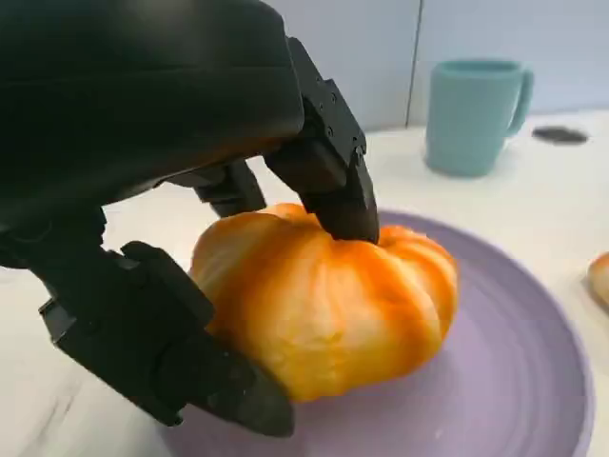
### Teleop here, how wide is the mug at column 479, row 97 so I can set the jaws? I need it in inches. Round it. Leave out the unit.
4

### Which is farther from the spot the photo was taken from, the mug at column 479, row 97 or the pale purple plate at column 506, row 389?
mug

